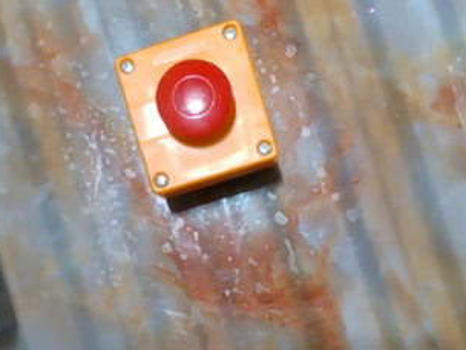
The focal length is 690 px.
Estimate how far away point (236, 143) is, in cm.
37.2
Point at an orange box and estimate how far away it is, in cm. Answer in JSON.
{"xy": [189, 168], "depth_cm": 37.4}
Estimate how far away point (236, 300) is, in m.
0.436
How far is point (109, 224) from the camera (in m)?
0.442
